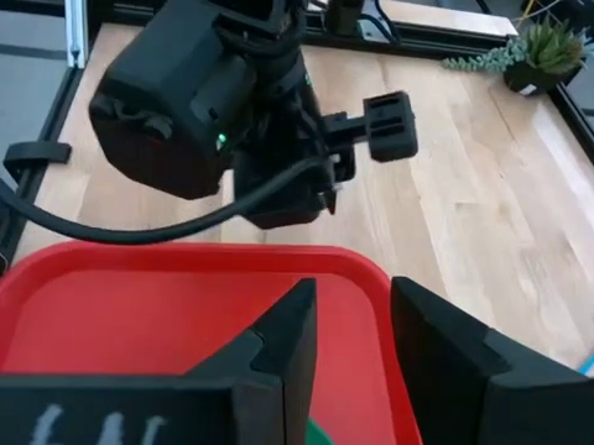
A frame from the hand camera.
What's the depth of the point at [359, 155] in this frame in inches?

19.9

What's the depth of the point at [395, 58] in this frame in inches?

25.4

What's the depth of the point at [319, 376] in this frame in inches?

13.5

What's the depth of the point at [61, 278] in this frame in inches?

14.2

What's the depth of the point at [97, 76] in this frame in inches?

20.5

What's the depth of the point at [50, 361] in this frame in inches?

12.7

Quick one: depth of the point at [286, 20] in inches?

8.2

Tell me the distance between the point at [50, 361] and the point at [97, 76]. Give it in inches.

14.3

